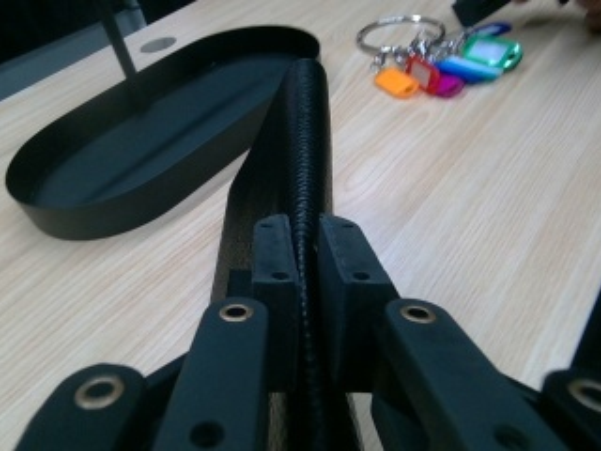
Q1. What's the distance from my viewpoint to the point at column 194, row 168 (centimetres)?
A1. 28.0 centimetres.

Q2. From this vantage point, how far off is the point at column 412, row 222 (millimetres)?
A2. 243 millimetres.

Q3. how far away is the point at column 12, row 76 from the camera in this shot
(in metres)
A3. 1.401 metres.

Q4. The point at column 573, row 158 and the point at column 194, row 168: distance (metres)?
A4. 0.241 metres.

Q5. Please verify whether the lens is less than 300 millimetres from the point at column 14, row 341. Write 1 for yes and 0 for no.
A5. 1

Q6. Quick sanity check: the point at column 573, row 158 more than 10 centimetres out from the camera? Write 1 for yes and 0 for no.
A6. 1

